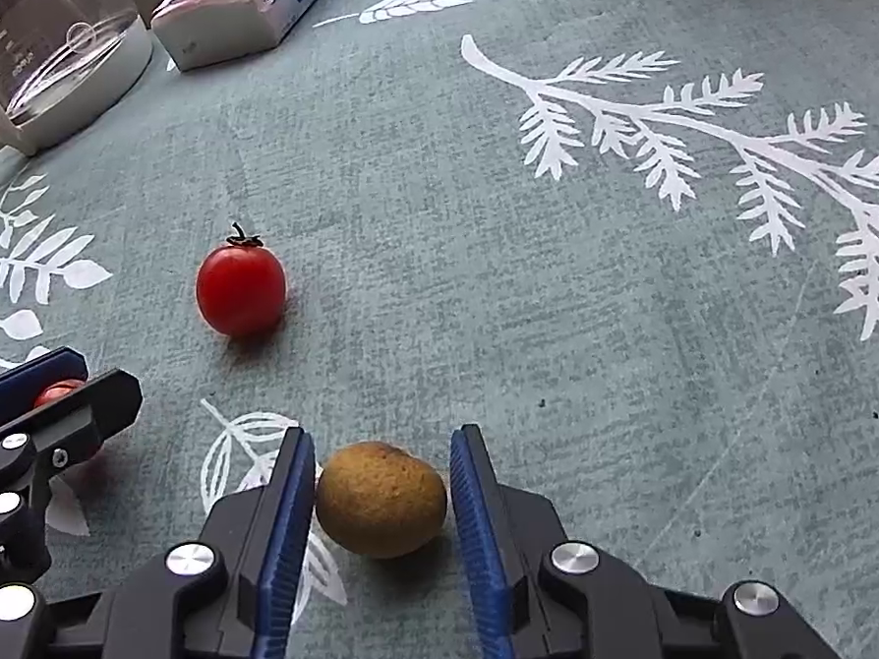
### If this image were split down the middle into two tiles, which tile would hold the tissue pack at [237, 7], right or left?
A. right
B. left
B.

### In a camera coordinate system whose z axis points into the scene, would the tissue pack sit at a lower z than the tomato at [242, 277]?
A. no
B. yes
A.

### If a detector's box for the tissue pack landed squarely on the brown-yellow fruit at [379, 500], is the box displaced to the right or left of where it belongs?
A. left
B. right
B.

### Should someone behind the camera, looking the same way, grab the tomato at [242, 277] with their left or right hand if they want to reach across their body?
A. left
B. right
B.

### Suppose a sheet of paper hides the photo's right half. Would most of the tomato at [242, 277] be hidden?
A. yes
B. no
B.

### Suppose the lens is sharp at the distance of the tissue pack. Is the brown-yellow fruit at [379, 500] blurry from being in front of the focus or behind the focus?
A. in front of the focus
B. behind the focus
A.

